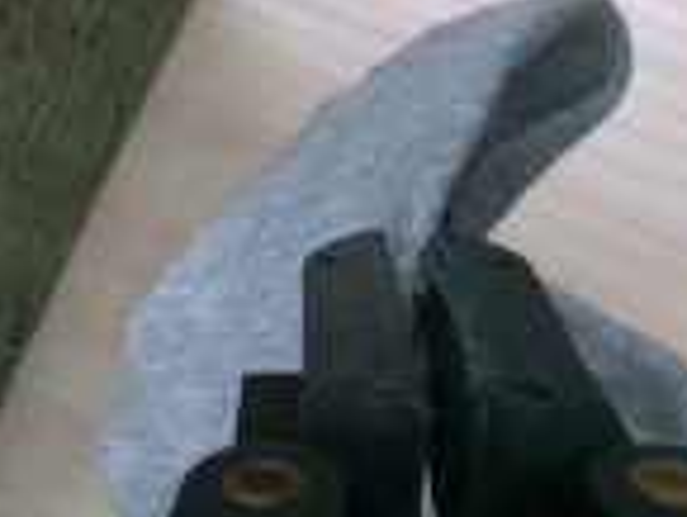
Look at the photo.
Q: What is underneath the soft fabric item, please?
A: A light wood-grain surface.
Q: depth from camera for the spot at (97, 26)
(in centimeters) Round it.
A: 21 cm
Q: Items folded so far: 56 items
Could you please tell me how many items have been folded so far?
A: 56 items
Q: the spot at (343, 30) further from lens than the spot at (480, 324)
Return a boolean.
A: True
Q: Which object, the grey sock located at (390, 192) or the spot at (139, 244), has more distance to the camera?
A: The spot at (139, 244)
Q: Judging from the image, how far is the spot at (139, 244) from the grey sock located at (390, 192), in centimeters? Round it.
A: 15 cm
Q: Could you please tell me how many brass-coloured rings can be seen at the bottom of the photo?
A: There are two brass-coloured rings.
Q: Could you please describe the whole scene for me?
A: A black two-fingered gripper is pinching a piece of soft grey fabric that looks like a sock. The fabric lies over a light wood-grain surface. A dark green textured area is visible at the upper left.
